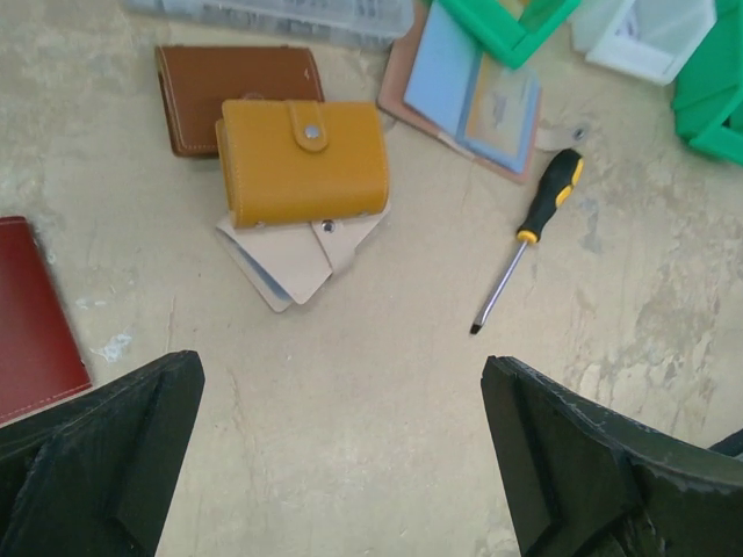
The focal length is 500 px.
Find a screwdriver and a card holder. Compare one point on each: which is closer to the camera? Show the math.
Screwdriver: pixel (563, 171), depth ≈ 44.5 cm
Card holder: pixel (303, 157), depth ≈ 31.2 cm
Comparison: 31.2 < 44.5
Closer to the camera: card holder
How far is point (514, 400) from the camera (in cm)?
12.0
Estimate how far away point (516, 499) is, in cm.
11.9
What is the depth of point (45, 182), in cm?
29.5
